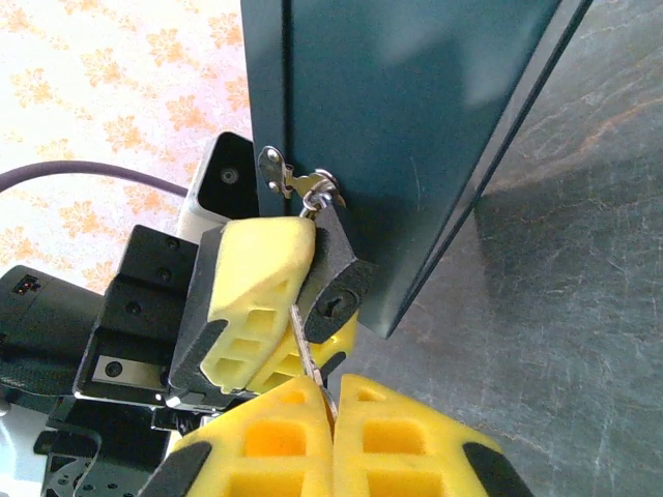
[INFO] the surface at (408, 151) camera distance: 10.8 cm
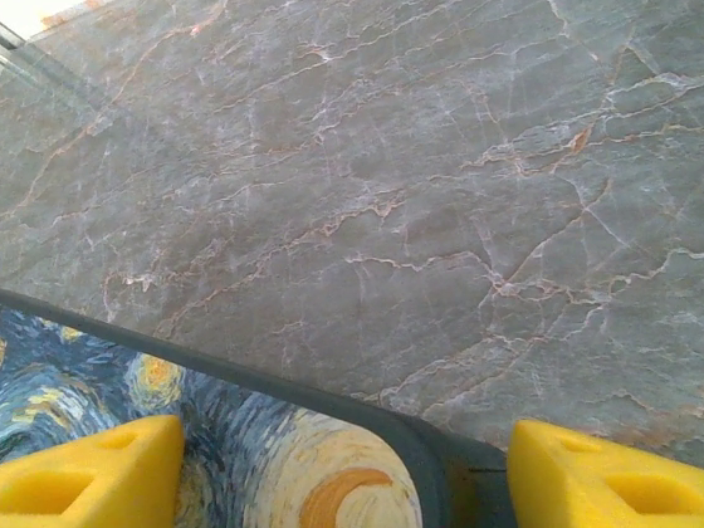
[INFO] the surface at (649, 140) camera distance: 14.7 cm
